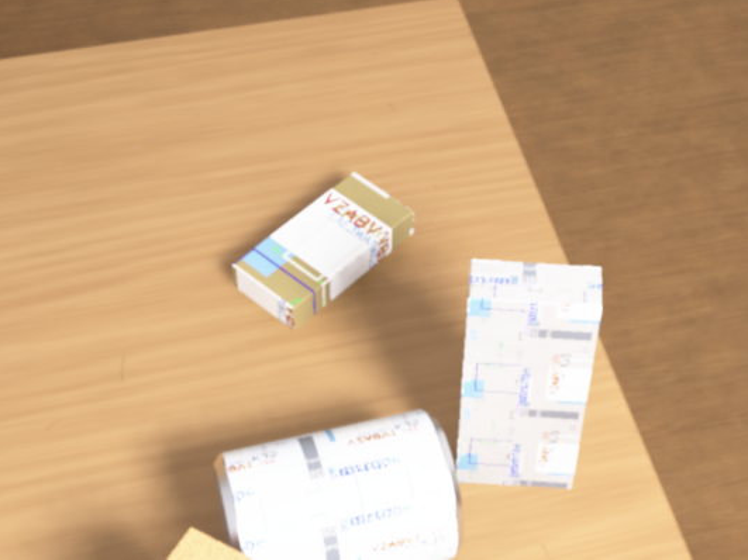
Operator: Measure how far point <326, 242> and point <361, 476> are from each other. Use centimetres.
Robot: 20.3
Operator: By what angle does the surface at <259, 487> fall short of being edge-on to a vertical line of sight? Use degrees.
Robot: 85
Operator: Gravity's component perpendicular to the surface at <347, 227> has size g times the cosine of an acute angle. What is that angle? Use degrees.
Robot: 0
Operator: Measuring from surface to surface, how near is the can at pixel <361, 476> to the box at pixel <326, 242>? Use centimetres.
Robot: 10.5
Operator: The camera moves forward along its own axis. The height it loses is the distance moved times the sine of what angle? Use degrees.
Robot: 50
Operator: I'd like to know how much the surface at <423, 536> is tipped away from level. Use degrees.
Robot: 71
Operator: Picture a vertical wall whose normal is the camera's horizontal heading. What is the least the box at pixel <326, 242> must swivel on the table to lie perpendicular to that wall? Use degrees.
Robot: 43
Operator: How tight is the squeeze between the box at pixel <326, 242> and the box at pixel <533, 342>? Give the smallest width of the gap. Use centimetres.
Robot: 11.9
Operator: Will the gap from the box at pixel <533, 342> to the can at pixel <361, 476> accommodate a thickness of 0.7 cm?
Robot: Yes.
